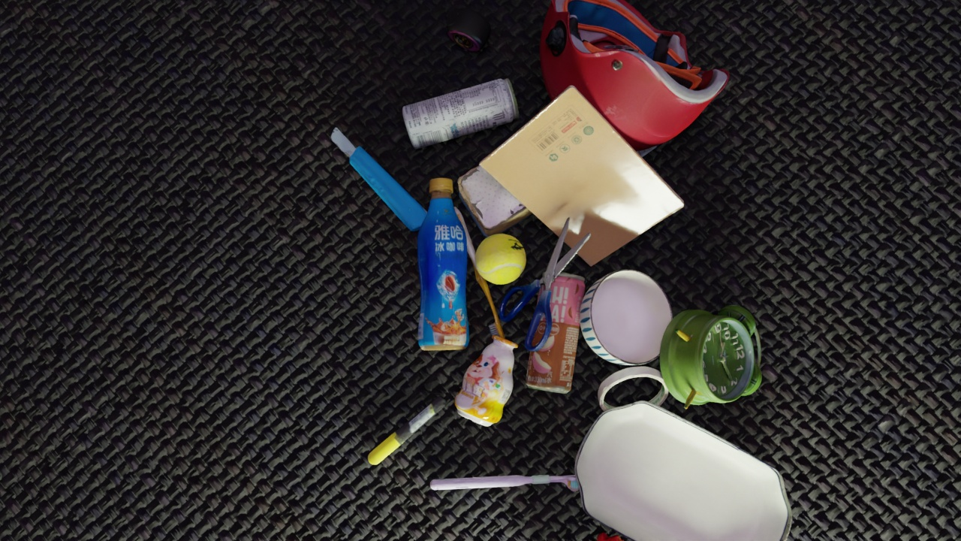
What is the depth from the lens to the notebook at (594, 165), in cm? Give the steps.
Edge pixels: (524, 124), (634, 239)
Physical size across the view ≈ 19.0 cm
Size in the image = √((634 − 524)² + (239 − 124)²) = 159 px
Focal length ≈ 690 px
Distance = focal length × physical size ÷ size in the image = 690 × 19.0 ÷ 159 = 82.5 cm
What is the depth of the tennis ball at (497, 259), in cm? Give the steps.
Edge pixels: (501, 233), (501, 285)
Physical size across the view ≈ 6.6 cm
Size in the image = 285 − 233 = 52 px
Distance = focal length × physical size ÷ size in the image = 690 × 6.6 ÷ 52 = 87.6 cm
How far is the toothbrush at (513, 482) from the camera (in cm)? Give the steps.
Edge pixels: (431, 481), (578, 483)
Physical size across the view ≈ 18.6 cm
Size in the image = √((578 − 431)² + (483 − 481)²) = 147 px
Distance = focal length × physical size ÷ size in the image = 690 × 18.6 ÷ 147 = 87.3 cm
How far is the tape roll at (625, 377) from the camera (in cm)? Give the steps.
Edge pixels: (597, 396), (668, 390)
Physical size across the view ≈ 8.7 cm
Size in the image = √((668 − 597)² + (396 − 390)²) = 71 px
Distance = focal length × physical size ÷ size in the image = 690 × 8.7 ÷ 71 = 84.5 cm
